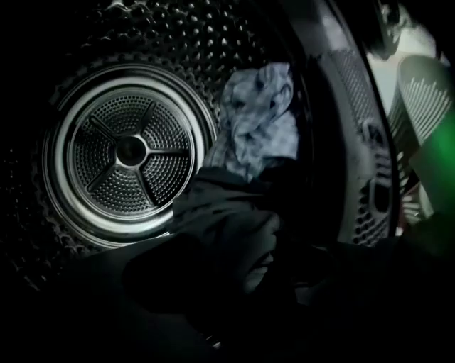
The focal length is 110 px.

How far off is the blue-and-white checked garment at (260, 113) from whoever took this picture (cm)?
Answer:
16.6
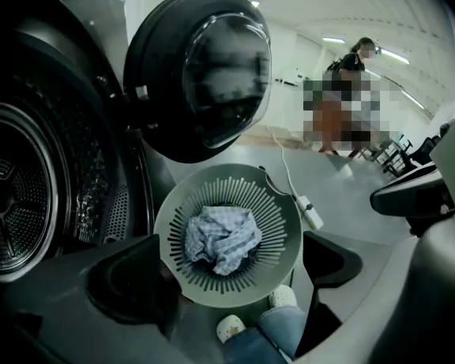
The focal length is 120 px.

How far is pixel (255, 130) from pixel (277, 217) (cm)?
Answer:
107.2
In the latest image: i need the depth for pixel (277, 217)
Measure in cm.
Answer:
35.9
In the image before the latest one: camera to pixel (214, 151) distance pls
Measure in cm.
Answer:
23.0
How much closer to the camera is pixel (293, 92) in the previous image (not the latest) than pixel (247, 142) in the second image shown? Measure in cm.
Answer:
86.1
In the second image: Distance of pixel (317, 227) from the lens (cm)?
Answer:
51.0
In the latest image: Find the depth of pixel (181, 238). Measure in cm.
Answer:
34.6
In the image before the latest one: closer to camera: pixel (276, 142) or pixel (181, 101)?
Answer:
pixel (276, 142)
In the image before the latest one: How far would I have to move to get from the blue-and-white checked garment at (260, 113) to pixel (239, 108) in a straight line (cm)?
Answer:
4.5
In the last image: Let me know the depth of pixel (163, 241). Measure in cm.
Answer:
24.2
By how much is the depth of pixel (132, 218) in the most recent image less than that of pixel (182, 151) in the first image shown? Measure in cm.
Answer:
13.3
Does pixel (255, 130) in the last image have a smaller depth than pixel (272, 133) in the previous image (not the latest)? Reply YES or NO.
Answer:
NO
